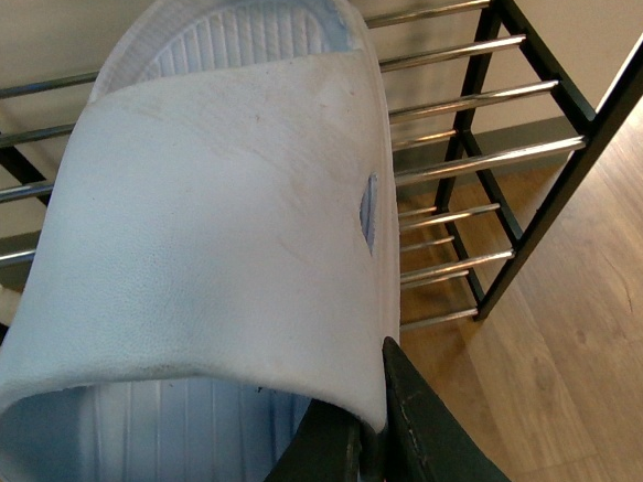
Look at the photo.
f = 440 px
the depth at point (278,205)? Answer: 0.078 m
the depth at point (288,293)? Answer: 0.070 m
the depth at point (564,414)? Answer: 0.561 m
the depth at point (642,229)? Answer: 0.676 m
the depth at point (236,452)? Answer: 0.121 m
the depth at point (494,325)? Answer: 0.627 m
